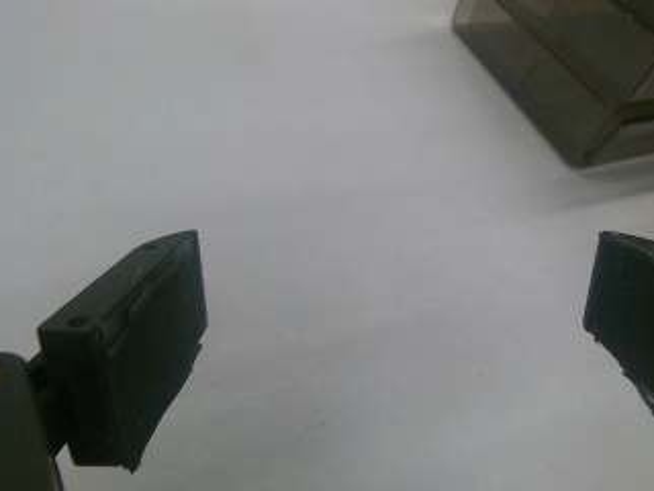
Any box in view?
yes
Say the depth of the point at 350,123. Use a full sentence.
From where the picture was taken, the point at 350,123 is about 22.6 cm away.
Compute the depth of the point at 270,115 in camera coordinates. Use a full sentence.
The picture puts the point at 270,115 at a depth of 22.3 cm.
